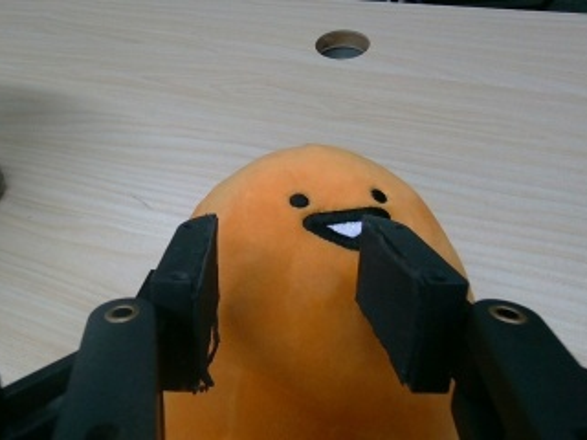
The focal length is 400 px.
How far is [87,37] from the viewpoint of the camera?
1.365 feet

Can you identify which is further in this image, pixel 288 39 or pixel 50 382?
pixel 288 39

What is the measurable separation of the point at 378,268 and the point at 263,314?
0.098 feet

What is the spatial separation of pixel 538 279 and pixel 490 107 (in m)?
0.145

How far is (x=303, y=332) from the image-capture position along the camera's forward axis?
0.309ft

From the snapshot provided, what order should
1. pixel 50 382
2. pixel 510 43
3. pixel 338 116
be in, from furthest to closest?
1. pixel 510 43
2. pixel 338 116
3. pixel 50 382

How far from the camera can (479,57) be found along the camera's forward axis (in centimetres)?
35.1

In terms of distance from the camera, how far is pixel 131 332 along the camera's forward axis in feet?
0.199

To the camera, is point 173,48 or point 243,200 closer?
point 243,200

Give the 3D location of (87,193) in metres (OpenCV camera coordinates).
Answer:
(-0.153, -0.020, 0.281)

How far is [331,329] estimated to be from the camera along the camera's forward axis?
3.73 inches

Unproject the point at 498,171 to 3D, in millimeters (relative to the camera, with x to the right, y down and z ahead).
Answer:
(134, -32, 277)

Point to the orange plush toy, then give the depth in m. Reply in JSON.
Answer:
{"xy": [307, 312], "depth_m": 0.096}

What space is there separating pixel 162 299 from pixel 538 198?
261 mm

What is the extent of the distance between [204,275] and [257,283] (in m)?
0.026

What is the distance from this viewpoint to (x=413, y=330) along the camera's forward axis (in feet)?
0.244

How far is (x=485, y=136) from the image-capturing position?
0.971 ft

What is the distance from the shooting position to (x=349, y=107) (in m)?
0.322
